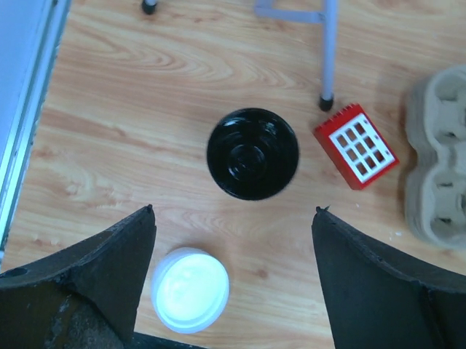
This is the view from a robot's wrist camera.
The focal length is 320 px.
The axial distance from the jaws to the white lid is 6.3 centimetres.
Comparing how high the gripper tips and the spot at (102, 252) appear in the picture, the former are higher.
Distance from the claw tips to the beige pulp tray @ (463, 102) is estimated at 39.6 centimetres.
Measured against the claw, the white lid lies left.
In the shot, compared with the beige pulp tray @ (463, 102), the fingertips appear lower.
